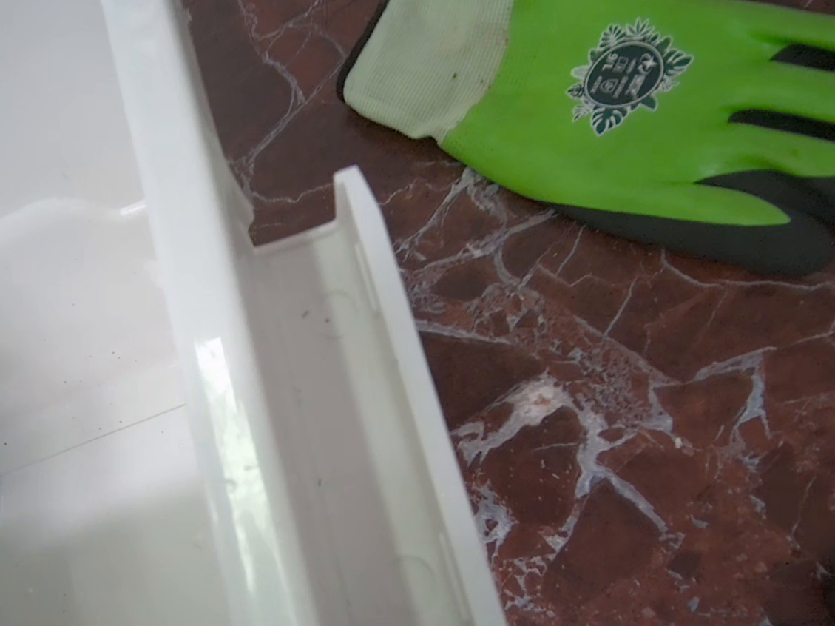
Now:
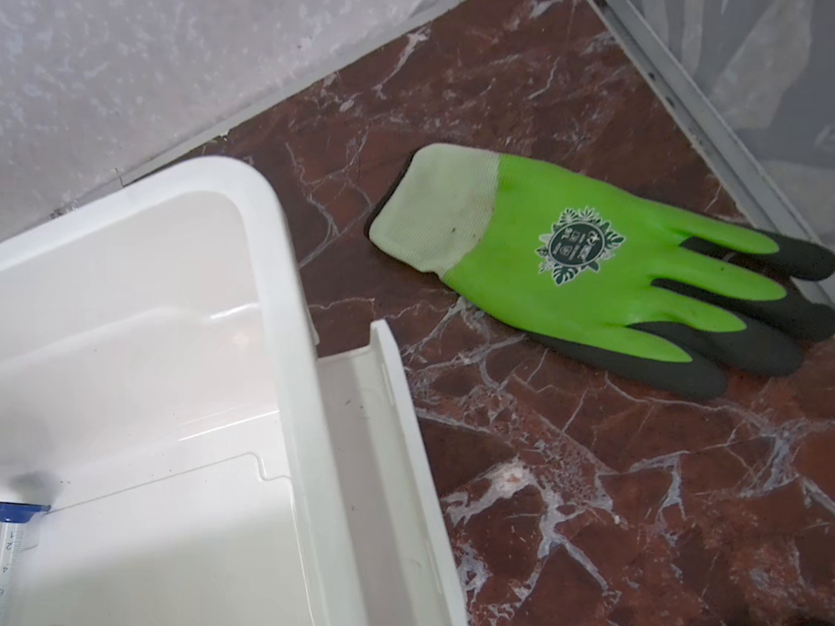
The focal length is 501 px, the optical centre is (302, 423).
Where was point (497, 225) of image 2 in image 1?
[513, 63]
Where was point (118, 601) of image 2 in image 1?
[74, 577]
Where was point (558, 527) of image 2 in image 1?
[601, 458]
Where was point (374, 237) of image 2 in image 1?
[350, 97]
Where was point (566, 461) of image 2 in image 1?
[610, 372]
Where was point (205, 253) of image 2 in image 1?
[82, 96]
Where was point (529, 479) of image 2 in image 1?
[563, 399]
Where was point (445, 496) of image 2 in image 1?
[456, 429]
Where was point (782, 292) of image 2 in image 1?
out of view
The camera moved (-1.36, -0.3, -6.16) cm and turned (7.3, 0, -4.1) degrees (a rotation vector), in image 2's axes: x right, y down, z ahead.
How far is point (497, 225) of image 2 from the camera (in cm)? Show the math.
Match in image 1: (513, 63)
Lens distortion: small, but non-square pixels can throw off triangulation
Depth ≈ 31.3 cm
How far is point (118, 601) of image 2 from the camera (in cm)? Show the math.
Match in image 1: (74, 577)
Lens distortion: small, but non-square pixels can throw off triangulation
Depth ≈ 33.1 cm
